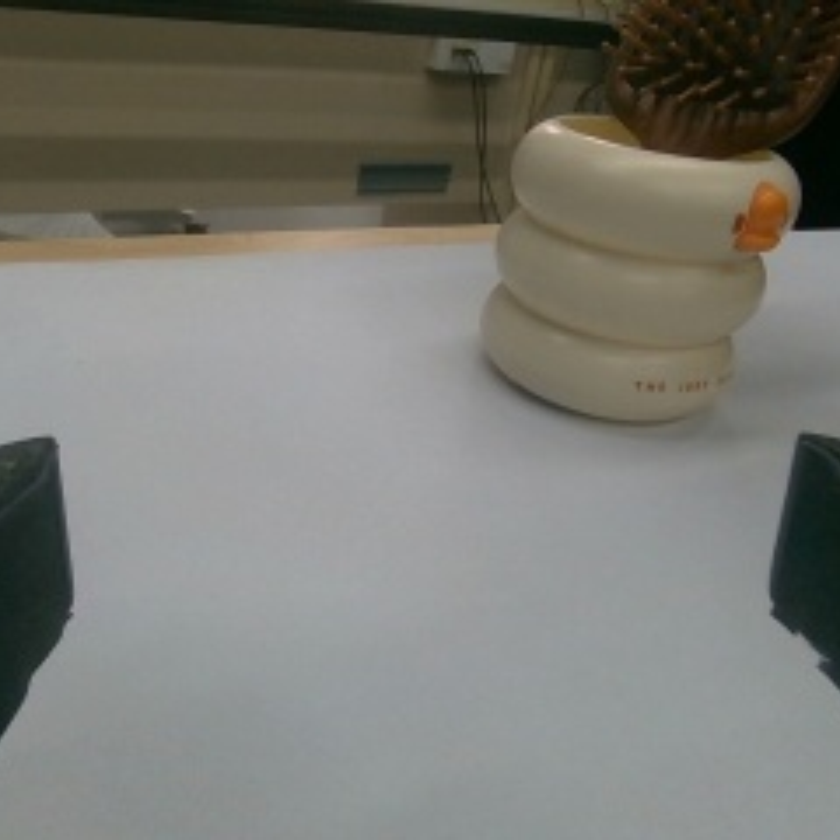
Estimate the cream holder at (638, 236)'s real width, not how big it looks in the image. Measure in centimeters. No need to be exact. Approximately 10 cm
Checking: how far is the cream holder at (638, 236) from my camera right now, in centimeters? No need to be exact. Approximately 26 cm
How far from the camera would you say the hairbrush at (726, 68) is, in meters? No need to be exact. Approximately 0.27 m
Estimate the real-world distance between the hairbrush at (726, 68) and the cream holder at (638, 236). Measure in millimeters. Approximately 74 mm
